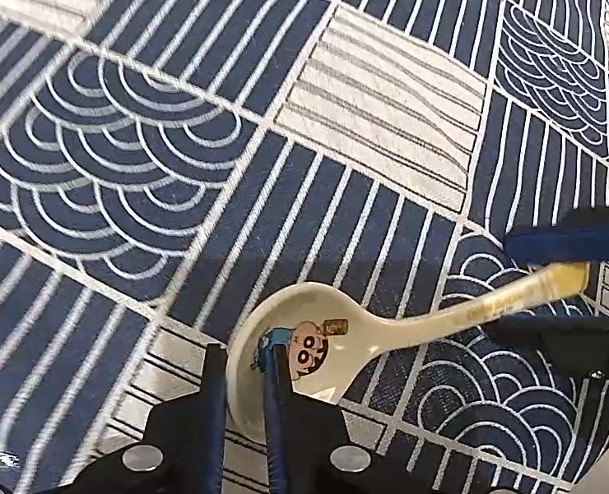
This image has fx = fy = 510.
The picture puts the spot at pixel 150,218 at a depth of 144mm.
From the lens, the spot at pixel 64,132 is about 145mm away.
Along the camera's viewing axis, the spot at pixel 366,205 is 166mm out.
